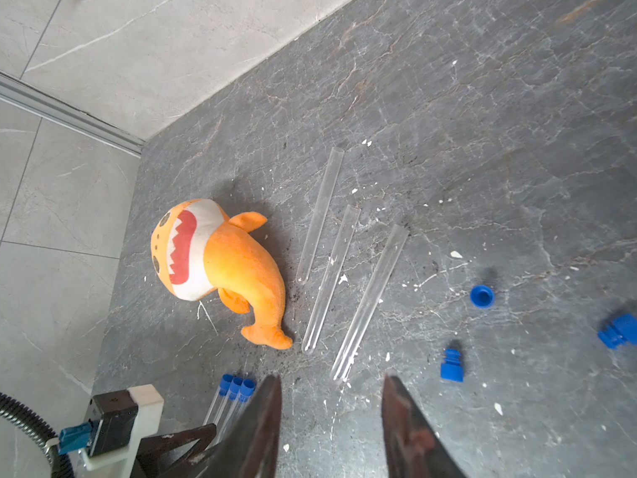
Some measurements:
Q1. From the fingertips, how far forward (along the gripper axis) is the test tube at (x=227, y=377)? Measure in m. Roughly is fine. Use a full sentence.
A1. The approach depth from the fingertips to the test tube at (x=227, y=377) is about 0.17 m.

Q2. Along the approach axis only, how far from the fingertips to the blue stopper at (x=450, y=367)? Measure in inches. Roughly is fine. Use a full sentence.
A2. Looking down the gripper's axis, the fingertips are behind the blue stopper at (x=450, y=367) by 3 in.

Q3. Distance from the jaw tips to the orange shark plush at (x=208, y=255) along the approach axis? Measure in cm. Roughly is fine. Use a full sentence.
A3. The forward distance from the fingertips along the gripper's axis to the orange shark plush at (x=208, y=255) is 20 cm.

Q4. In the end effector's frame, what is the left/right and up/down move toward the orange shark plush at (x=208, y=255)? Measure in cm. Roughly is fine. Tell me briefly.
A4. You'd move 14 cm left and 8 cm down.

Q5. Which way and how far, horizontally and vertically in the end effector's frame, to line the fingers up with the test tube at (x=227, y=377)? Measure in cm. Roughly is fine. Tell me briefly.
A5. It's 13 cm left and 22 cm down.

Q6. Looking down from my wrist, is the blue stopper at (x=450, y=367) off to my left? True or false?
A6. false

